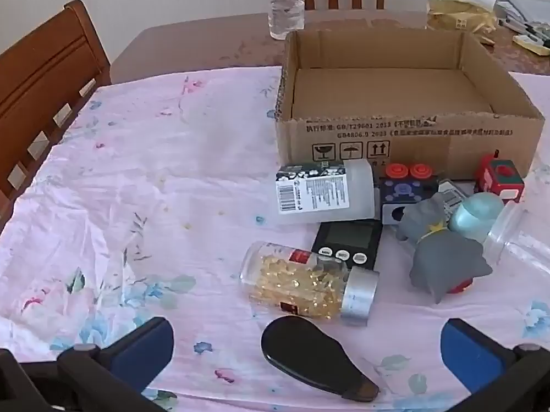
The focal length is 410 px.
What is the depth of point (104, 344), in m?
0.274
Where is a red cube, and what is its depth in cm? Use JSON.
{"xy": [500, 179], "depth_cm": 31.6}
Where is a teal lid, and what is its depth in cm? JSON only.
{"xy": [476, 216], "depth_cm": 29.1}
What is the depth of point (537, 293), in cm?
29.1
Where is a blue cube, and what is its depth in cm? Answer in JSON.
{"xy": [405, 188], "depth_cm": 32.5}
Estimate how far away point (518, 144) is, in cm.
34.4
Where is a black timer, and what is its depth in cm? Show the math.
Location: (348, 241)
Endpoints: (316, 234), (377, 247)
Span in pixels = sqrt((377 - 316)^2 + (247 - 234)^2) = 62 px
Physical span ≈ 5.1 cm
Depth = focal length * physical span / span in pixels = 410 * 5.1 / 62 = 33.7 cm
